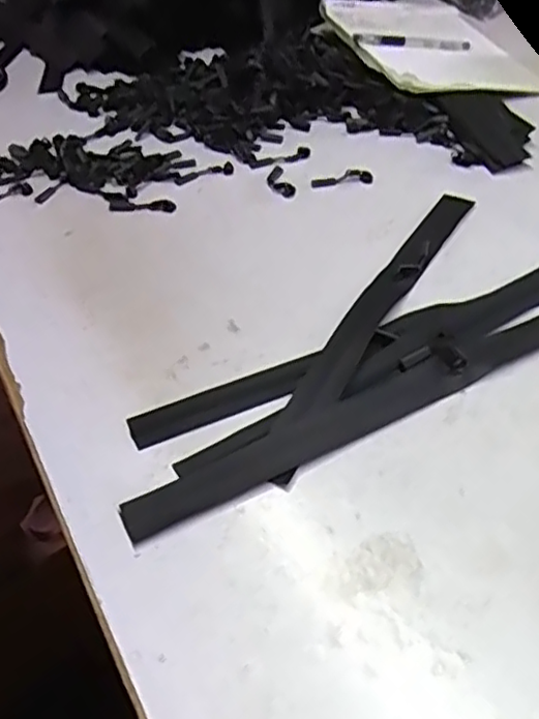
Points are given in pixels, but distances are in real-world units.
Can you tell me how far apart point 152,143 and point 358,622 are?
0.56 metres

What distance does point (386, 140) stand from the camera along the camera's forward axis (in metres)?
0.72

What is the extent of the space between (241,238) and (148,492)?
0.27m

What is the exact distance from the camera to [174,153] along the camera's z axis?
722 mm

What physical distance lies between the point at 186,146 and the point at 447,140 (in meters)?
0.27

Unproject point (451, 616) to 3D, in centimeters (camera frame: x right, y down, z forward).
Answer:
(9.7, 13.7, 35.6)

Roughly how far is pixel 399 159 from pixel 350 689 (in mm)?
522

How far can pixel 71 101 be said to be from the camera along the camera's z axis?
2.682 feet

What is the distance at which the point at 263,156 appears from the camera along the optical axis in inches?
28.07

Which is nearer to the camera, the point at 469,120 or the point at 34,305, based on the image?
the point at 34,305

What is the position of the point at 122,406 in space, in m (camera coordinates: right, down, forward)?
(-0.103, 0.033, 0.476)

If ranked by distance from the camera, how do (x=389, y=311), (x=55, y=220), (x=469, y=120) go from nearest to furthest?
(x=389, y=311) → (x=55, y=220) → (x=469, y=120)

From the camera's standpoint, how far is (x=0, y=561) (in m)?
0.75

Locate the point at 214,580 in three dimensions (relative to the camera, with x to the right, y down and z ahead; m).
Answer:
(-0.031, 0.126, 0.380)

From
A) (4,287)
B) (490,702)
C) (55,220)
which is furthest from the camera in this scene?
(55,220)

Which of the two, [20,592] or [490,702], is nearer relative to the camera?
[490,702]

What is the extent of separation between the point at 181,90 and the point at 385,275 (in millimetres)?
393

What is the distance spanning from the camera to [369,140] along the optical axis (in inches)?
28.59

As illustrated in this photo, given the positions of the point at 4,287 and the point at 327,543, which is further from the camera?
the point at 4,287

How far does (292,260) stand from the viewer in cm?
58.4

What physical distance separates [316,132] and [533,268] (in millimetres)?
300

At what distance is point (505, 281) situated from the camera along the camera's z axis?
1.785 feet

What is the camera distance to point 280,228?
2.042 feet
